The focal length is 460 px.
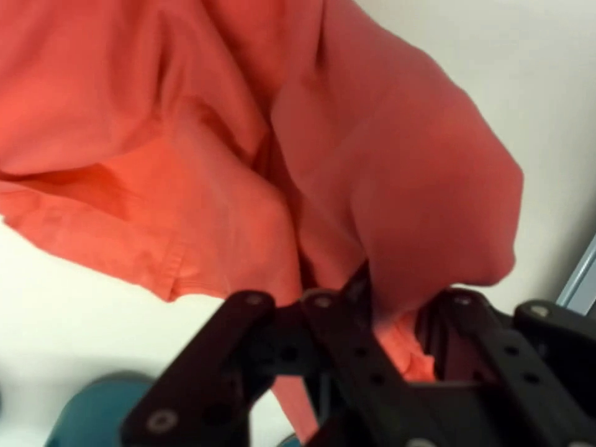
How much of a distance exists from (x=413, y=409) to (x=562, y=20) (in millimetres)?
313

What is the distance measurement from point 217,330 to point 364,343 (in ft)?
0.119

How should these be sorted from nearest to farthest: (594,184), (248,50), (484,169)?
(484,169), (248,50), (594,184)

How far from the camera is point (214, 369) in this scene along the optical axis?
98 millimetres

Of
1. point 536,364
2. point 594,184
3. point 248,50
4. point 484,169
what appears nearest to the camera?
point 536,364

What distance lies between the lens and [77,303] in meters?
0.356

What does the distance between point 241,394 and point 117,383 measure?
325mm

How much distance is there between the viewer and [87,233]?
0.307 metres

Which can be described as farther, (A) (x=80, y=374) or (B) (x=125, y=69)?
(A) (x=80, y=374)

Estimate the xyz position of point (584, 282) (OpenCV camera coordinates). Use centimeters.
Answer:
(23.0, 4.8, 36.3)

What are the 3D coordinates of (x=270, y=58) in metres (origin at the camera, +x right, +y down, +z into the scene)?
(-0.015, -0.091, 0.252)

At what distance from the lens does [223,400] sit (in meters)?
0.090

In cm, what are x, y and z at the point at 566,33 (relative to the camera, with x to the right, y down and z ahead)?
(17.7, -12.6, 29.9)

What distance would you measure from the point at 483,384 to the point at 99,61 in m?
0.245

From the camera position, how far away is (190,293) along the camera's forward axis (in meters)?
0.339

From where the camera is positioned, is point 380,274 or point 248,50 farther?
point 248,50

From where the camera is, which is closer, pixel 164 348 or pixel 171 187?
pixel 171 187

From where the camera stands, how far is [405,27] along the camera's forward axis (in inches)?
11.44

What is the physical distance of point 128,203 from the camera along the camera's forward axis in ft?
0.988

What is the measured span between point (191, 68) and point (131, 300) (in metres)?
0.194

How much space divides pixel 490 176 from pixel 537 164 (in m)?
0.242

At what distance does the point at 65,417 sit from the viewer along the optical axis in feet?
1.182

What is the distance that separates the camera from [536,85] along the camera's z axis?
312 millimetres
